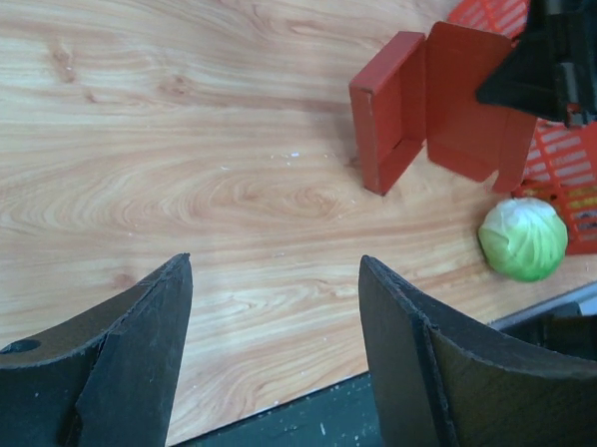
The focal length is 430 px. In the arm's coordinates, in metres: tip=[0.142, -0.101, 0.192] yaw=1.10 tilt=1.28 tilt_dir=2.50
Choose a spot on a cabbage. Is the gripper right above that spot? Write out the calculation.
Cabbage: pixel (522, 234)
Where the gripper would land: (139, 312)
Error right in the image ≈ 0.396 m
Error up in the image ≈ 0.104 m
Image right, in the arm's axes = (cos(yaw), sin(yaw)) = (cos(1.10), sin(1.10)) = (0.454, 0.891)
Image up, in the arm's axes = (-sin(yaw), cos(yaw)) = (-0.891, 0.454)
Move = error right · image right + error up · image up = 0.396 · (0.454, 0.891) + 0.104 · (-0.891, 0.454) = (0.087, 0.400) m
Goal = tip + move = (0.142, -0.101) + (0.087, 0.400) = (0.229, 0.299) m
Distance to move = √(0.087² + 0.400²) = 0.409 m
Lined up (within 0.02 m)? 0.409 ≥ 0.02, so no
